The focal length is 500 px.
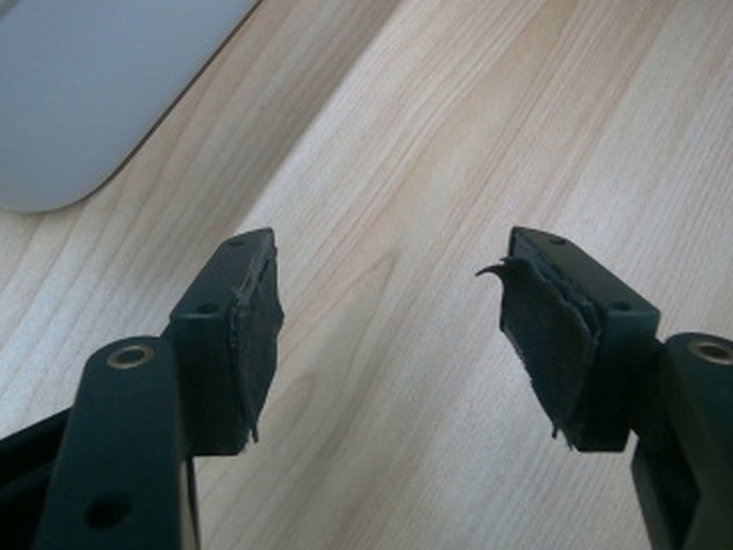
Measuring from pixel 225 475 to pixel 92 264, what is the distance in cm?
8.1

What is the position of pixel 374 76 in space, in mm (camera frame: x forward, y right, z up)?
(186, 3, 74)

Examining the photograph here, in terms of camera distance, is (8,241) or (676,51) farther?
(676,51)

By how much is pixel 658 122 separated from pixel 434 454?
0.151 meters

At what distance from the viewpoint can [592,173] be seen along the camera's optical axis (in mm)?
184

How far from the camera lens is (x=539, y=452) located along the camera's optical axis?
0.159m

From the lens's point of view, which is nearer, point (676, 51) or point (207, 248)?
point (207, 248)

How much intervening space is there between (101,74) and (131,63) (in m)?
0.011

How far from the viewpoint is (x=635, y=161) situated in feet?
0.612

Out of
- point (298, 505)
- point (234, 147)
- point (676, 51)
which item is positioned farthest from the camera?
point (676, 51)

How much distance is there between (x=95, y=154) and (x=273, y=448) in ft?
0.348

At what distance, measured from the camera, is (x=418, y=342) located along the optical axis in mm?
164

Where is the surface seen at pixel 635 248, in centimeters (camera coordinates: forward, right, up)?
(17.8, 9.6, 0.9)

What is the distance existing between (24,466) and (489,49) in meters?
0.194

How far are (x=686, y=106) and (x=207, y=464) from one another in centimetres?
21.7

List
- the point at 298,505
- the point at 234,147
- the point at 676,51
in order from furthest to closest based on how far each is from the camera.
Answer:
the point at 676,51 → the point at 234,147 → the point at 298,505

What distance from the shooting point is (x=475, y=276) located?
17.1 cm

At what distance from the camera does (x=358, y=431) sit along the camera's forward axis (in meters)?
0.156

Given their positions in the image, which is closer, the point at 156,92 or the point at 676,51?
the point at 156,92

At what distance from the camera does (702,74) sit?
198 mm

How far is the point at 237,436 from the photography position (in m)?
0.082

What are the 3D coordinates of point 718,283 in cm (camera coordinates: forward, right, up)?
(17.8, 12.5, -0.3)

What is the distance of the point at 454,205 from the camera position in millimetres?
176
